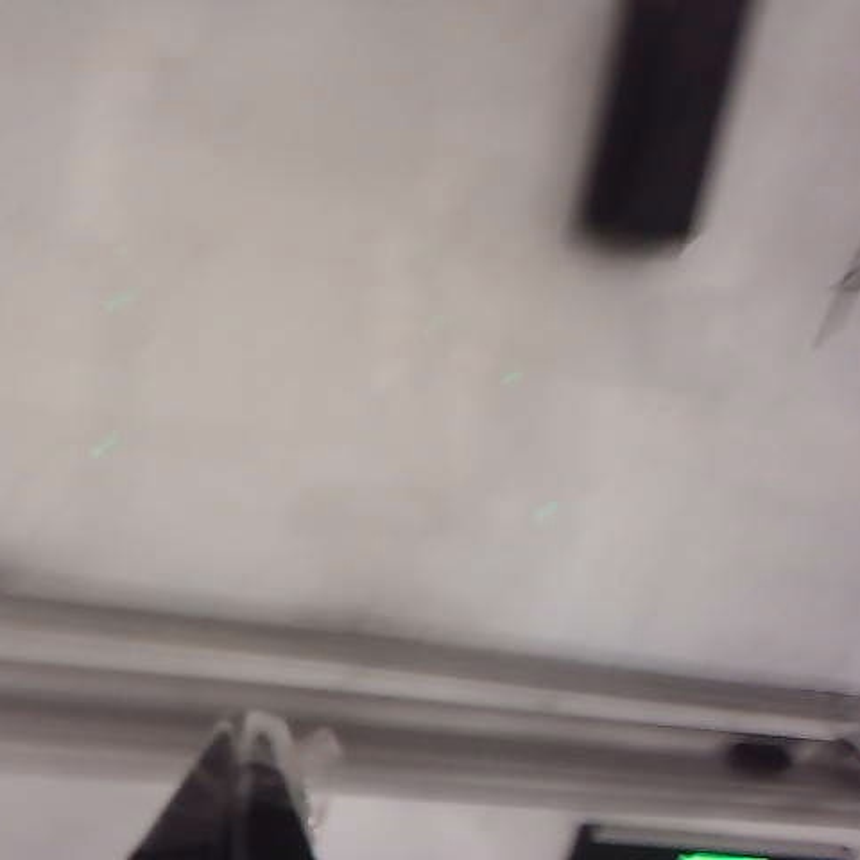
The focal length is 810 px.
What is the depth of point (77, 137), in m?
0.333
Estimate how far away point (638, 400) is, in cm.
42.5
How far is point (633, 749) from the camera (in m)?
0.468
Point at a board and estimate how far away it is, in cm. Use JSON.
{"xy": [266, 323], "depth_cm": 37.3}
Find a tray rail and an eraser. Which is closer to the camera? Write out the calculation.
Tray rail: at (266, 672), depth ≈ 44.5 cm
Eraser: at (663, 115), depth ≈ 37.4 cm
Comparison: 37.4 < 44.5
Answer: eraser
